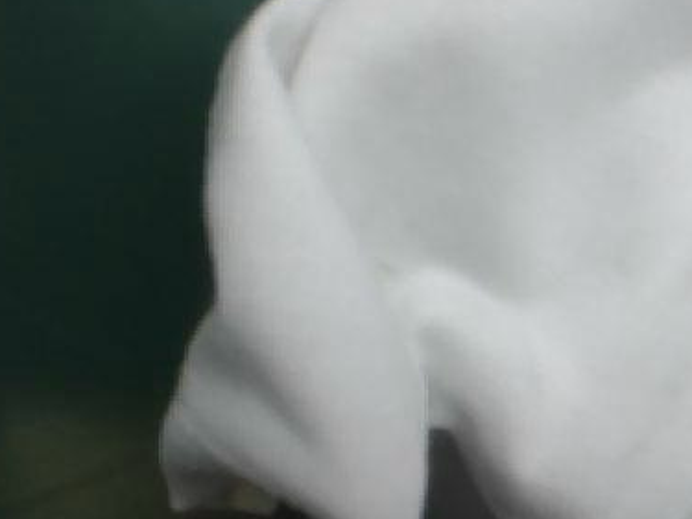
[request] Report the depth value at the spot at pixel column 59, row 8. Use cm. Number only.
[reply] 11.0
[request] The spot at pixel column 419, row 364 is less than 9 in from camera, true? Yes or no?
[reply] yes
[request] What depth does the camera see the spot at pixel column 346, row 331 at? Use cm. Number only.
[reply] 9.8
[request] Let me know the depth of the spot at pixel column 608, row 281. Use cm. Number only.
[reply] 11.2
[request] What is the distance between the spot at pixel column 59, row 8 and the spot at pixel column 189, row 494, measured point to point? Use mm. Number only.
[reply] 61
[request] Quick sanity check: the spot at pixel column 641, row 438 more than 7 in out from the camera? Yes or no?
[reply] no
